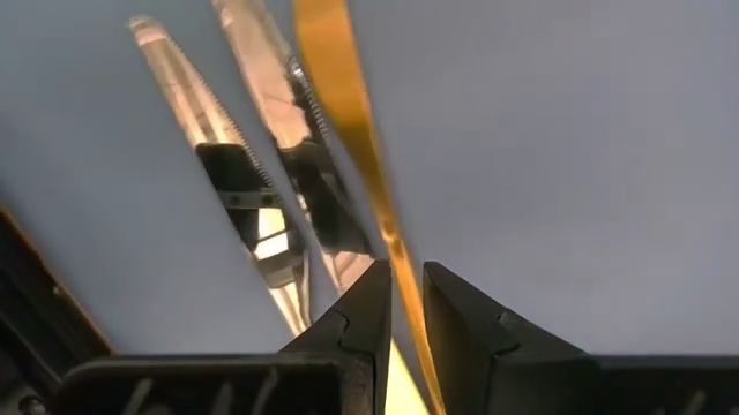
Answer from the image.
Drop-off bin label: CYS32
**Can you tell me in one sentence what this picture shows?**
A dark gripper is positioned over shiny silver knives and a gold-coloured utensil lying on a plain bluish-grey surface.

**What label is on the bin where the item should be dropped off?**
The drop-off bin is labelled CYS32.

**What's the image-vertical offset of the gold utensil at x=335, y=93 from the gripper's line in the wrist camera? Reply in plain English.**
Just 5.0 centimeters up.

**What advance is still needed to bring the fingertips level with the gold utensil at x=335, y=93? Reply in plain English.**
The gold utensil at x=335, y=93: 1.6 centimeters.

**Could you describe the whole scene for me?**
Some long, slim utensils lie slanted side by side on a smooth bluish-grey surface, with shiny serrated knives to the left of a gold-coloured piece. The knives mirror dark and light shapes from around them. Black gripper fingers reach in from the bottom edge, and a dark object sits in the lower left corner.

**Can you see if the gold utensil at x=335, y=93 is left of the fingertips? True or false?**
true

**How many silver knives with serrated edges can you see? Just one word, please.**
Two

